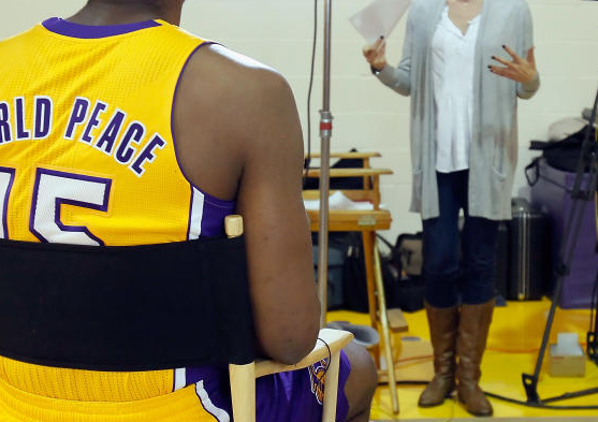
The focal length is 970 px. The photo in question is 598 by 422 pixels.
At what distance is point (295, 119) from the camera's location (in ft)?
4.23

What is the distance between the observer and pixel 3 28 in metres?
5.07

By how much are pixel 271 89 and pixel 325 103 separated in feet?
4.70

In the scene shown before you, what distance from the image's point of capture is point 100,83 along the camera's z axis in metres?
1.24

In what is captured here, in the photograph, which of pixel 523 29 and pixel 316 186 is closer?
pixel 523 29

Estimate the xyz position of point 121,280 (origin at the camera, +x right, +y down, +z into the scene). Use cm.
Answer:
(-22, 9, 122)

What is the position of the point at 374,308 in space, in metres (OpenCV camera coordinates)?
(0.29, 0.37, 3.69)

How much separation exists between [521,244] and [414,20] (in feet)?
5.88

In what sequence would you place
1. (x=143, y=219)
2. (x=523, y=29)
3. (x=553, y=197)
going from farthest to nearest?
(x=553, y=197)
(x=523, y=29)
(x=143, y=219)

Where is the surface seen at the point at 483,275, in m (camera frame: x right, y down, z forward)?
(0.61, 0.21, 3.20)

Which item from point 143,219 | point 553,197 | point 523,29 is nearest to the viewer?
point 143,219

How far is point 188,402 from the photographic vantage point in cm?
129

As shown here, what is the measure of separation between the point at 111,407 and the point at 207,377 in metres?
0.13

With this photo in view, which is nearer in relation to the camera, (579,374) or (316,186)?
(579,374)

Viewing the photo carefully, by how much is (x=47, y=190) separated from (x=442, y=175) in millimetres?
2119

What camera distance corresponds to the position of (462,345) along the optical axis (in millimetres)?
3273

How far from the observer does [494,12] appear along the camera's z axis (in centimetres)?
316

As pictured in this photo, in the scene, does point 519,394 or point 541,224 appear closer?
point 519,394

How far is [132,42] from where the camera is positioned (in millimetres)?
1257

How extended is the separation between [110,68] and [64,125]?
0.09 meters

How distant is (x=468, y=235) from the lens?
3197 millimetres

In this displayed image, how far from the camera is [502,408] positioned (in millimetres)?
3256

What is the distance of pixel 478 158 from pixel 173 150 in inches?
81.1
